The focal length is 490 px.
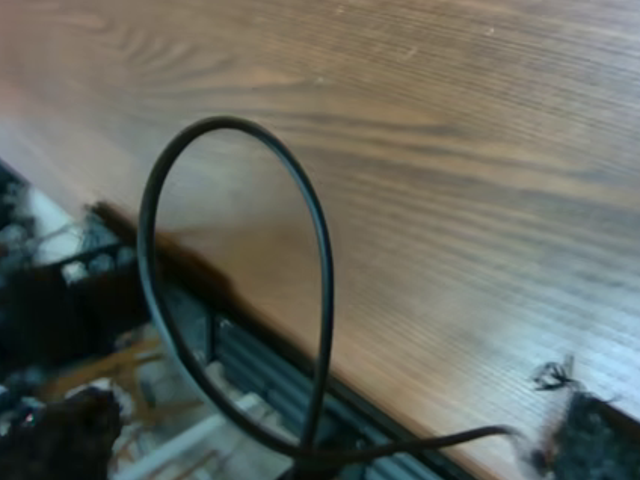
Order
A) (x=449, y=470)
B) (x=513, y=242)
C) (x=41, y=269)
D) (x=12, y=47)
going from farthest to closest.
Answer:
(x=12, y=47), (x=41, y=269), (x=449, y=470), (x=513, y=242)

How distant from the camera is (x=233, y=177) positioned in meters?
0.388

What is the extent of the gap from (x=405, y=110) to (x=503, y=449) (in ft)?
0.663

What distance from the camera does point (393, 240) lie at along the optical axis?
0.295 metres

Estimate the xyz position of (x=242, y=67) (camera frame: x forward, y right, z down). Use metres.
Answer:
(0.345, -0.054, -0.121)

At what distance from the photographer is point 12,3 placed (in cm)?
59.5

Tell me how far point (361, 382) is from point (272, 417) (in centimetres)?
10.4

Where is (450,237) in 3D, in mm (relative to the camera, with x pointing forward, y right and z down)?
(266, 72, -1)

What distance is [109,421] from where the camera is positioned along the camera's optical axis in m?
0.093

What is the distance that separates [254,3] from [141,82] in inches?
6.71

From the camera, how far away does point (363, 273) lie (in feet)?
1.049

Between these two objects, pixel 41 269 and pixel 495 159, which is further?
pixel 41 269

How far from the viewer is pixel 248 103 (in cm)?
35.1

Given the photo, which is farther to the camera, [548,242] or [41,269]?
[41,269]

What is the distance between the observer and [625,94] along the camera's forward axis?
0.623ft

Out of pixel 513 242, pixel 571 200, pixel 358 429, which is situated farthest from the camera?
pixel 358 429

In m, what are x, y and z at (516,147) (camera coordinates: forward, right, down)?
(0.227, 0.093, -0.044)

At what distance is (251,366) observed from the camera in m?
0.414

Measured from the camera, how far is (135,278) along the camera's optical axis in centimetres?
44.9

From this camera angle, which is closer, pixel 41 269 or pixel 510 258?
pixel 510 258

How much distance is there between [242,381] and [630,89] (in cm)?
35.9

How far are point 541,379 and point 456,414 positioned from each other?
0.216 feet

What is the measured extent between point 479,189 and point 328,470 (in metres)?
0.228
